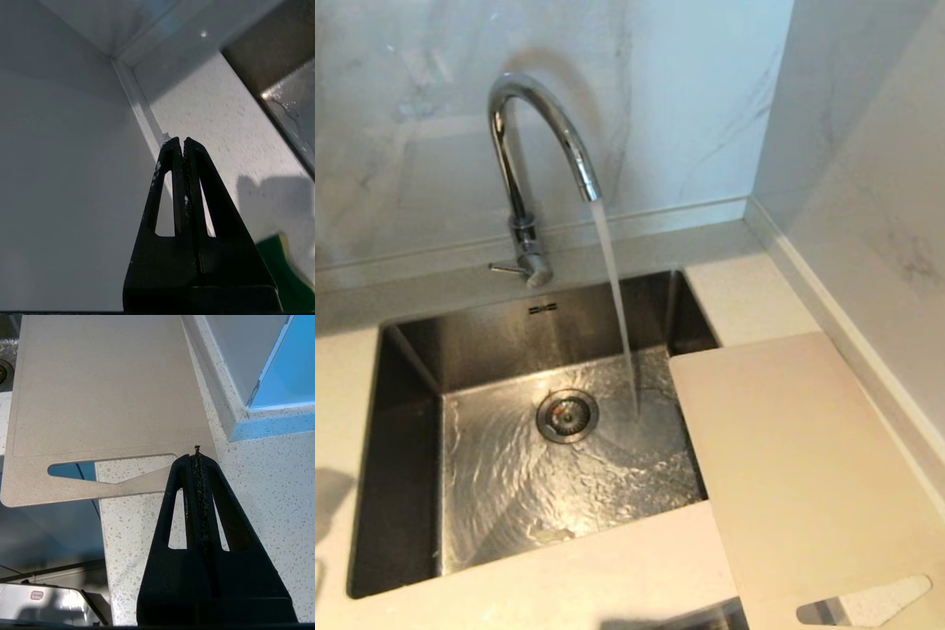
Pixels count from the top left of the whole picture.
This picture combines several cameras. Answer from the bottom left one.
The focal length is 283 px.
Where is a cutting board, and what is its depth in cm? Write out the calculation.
Pixel: (105, 394)
Edges: (10, 411), (205, 411)
Apparent size = 205 - 10 = 195 px
True size ≈ 23.6 cm
Distance from the camera = focal length × true size / apparent size = 283 × 23.6 / 195 = 34.3 cm
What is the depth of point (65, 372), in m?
0.366
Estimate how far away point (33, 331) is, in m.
0.397
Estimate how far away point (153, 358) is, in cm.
38.9
